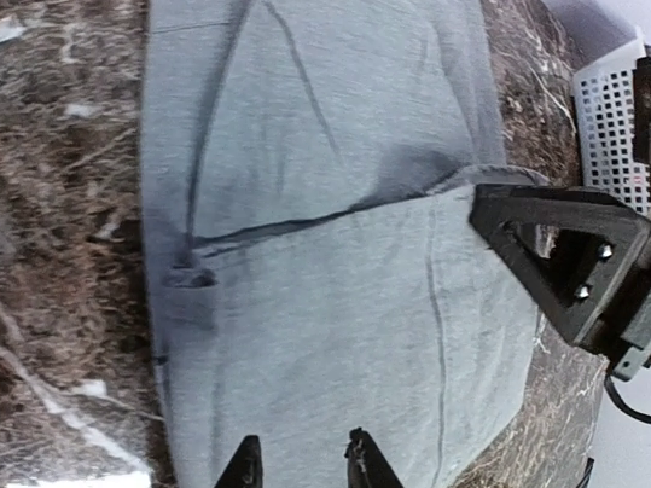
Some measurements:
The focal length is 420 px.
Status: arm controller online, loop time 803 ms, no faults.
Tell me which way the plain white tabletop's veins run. The tabletop isn't plain white; it's a brown marbled surface with pale veins.
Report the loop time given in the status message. 803 ms
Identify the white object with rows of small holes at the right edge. It looks like a perforated plastic basket.
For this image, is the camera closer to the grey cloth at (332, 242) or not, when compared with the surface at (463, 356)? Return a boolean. true
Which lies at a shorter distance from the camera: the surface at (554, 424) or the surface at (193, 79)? In the depth comparison of the surface at (554, 424) and the surface at (193, 79), the closer one is the surface at (193, 79).
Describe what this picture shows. A greyish-blue piece of fabric with folds and seams lies on a brown marbled surface, with black gripper parts at the right and bottom and a white perforated basket at the upper right.
